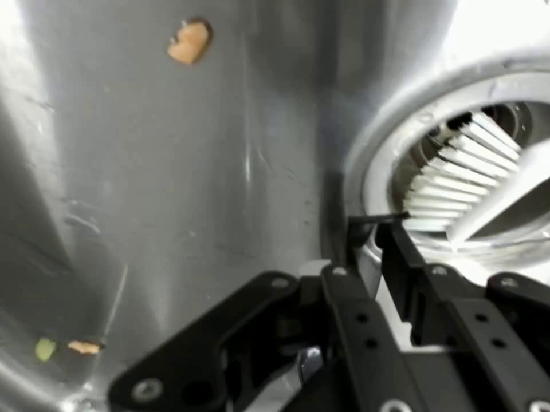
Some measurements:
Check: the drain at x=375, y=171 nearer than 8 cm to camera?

No.

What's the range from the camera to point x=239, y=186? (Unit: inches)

Approximately 7.6 in.

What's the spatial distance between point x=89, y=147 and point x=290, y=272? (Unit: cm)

I get 12.2 cm.

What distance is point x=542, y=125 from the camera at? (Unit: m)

Maybe 0.164 m.

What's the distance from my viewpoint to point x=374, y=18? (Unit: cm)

About 13.6 cm.

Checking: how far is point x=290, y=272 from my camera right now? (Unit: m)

The depth is 0.238 m.

